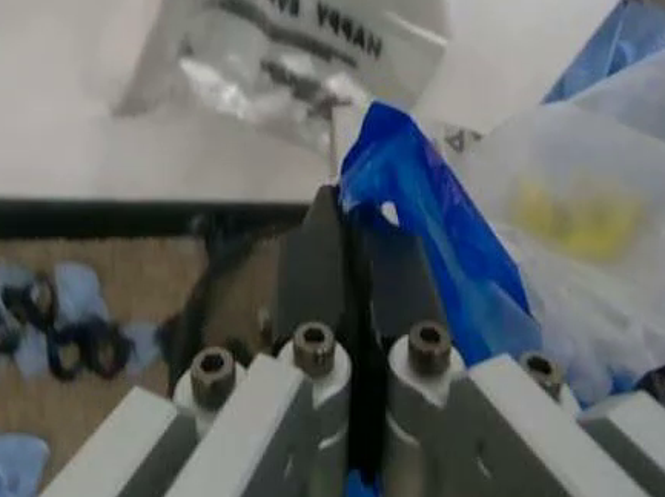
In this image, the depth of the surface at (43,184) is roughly 20.5 inches.
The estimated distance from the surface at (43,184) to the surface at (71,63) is 5.2 inches.
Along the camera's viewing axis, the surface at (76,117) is 18.9 inches out.
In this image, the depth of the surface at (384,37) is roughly 19.1 inches.
